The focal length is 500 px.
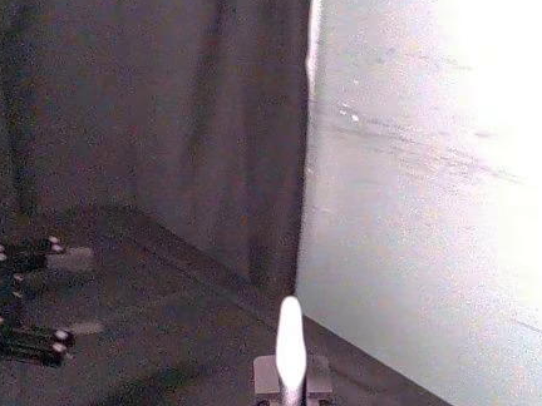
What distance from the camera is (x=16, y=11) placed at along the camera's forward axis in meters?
0.663

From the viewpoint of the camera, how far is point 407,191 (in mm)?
775

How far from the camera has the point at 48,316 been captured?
519mm

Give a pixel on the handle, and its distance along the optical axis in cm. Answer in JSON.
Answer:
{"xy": [291, 351], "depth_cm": 15.0}

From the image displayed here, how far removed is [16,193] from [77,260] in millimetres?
436

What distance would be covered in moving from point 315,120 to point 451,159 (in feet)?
0.859

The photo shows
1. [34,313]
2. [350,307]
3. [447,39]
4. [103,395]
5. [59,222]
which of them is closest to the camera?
[103,395]

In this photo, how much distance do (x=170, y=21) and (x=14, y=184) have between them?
1.154ft

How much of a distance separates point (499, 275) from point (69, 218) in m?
0.649

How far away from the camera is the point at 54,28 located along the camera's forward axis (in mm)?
698

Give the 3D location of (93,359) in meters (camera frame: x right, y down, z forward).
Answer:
(-0.166, 0.146, 0.462)

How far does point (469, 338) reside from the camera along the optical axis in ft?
2.437

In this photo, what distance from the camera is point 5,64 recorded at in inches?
26.75

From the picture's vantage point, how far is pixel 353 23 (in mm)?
791

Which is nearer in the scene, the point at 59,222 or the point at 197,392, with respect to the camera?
the point at 197,392

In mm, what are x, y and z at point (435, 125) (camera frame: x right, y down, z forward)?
(240, -113, 721)

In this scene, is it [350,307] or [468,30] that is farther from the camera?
[350,307]

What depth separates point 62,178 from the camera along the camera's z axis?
789 mm
